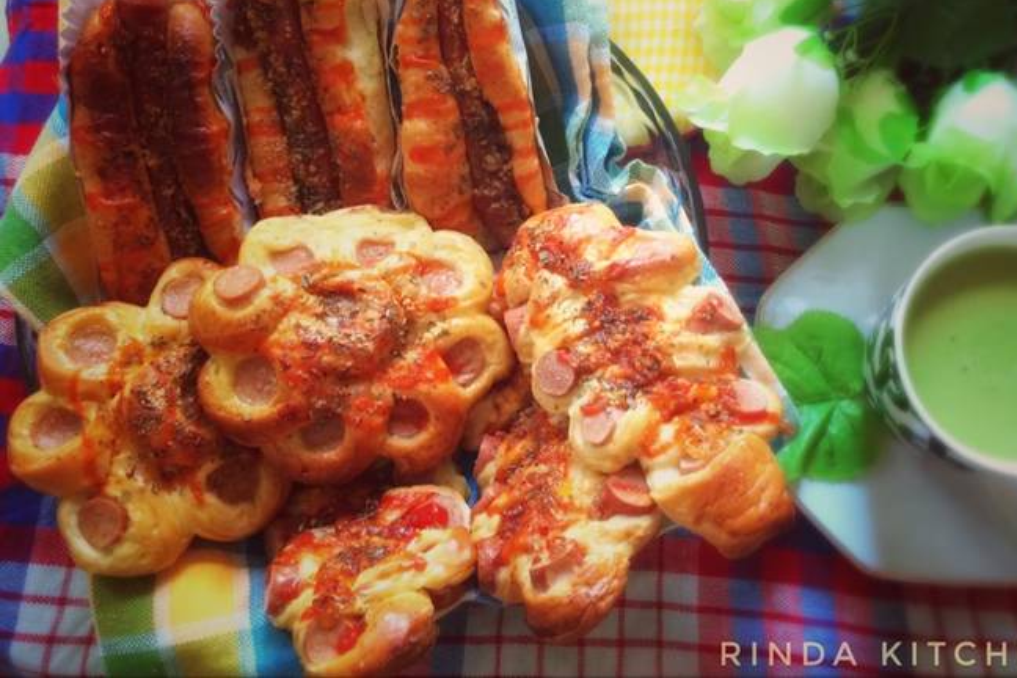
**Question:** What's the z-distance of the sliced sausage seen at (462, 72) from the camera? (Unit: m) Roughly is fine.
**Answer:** Estimated at 0.55 m.

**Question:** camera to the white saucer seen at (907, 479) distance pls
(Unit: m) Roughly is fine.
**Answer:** Depth: 0.50 m.

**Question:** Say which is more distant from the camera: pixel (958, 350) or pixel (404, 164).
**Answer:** pixel (404, 164)

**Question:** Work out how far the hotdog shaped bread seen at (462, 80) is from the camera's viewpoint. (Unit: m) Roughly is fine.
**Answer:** 0.55 m, roughly.

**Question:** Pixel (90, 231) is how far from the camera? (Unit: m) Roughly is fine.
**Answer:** 0.56 m or so.

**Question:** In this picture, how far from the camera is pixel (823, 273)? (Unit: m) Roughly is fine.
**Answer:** About 0.53 m.

